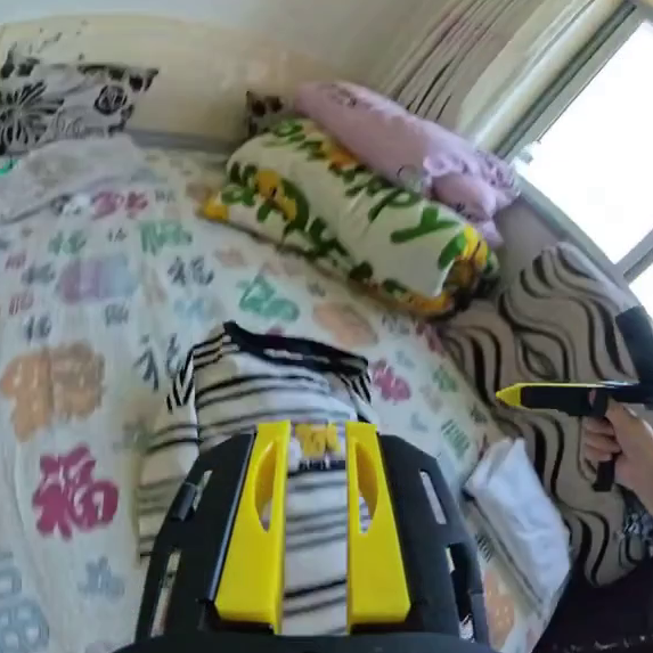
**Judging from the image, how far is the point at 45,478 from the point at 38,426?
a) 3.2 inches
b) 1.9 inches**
a) 3.2 inches

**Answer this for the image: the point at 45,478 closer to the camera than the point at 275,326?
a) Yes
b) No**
a) Yes

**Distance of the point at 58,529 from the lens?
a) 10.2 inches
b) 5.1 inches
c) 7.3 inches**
a) 10.2 inches

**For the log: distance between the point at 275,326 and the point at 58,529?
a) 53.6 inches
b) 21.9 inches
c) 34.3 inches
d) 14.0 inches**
b) 21.9 inches

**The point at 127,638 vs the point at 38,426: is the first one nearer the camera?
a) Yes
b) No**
a) Yes

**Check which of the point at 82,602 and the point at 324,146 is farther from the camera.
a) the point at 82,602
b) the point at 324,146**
b) the point at 324,146

